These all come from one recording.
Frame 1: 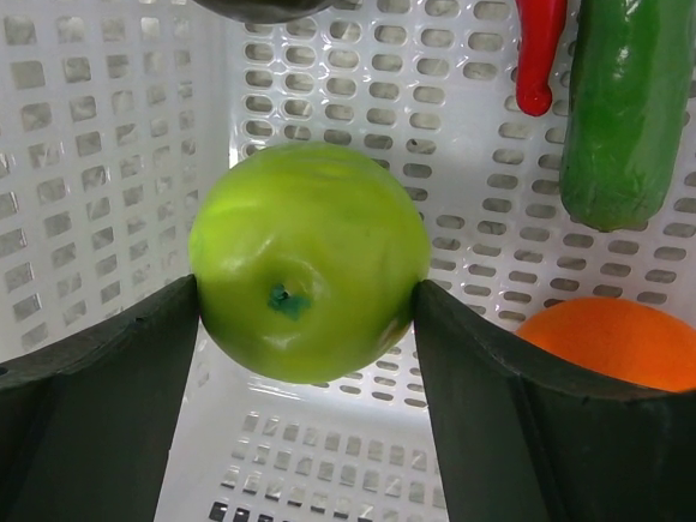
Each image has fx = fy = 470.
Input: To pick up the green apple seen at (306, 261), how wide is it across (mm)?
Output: 67
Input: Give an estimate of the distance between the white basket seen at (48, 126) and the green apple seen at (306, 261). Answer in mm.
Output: 78
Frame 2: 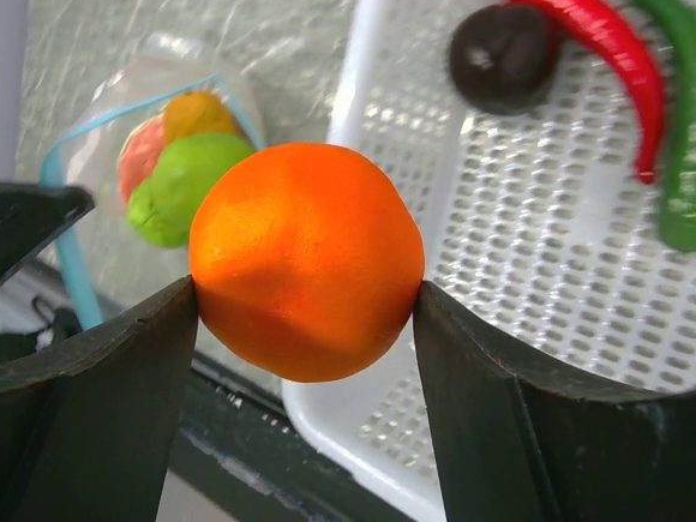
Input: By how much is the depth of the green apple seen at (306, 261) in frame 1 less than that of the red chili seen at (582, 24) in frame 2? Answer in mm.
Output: 131
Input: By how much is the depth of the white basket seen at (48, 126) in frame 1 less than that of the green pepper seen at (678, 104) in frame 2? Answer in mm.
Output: 118
